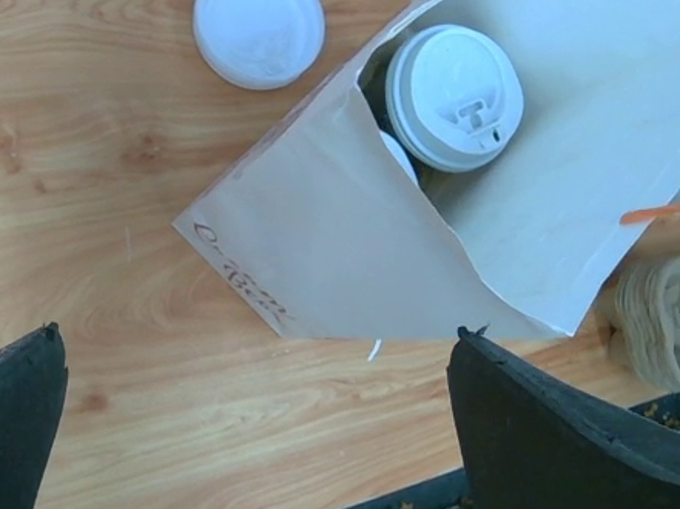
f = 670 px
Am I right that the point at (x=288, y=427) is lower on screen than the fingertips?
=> yes
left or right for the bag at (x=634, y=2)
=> right
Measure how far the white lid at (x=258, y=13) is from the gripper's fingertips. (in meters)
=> 0.371 m
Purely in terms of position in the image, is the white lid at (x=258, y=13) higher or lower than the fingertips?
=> higher
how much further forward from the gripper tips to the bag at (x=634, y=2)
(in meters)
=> 0.233 m
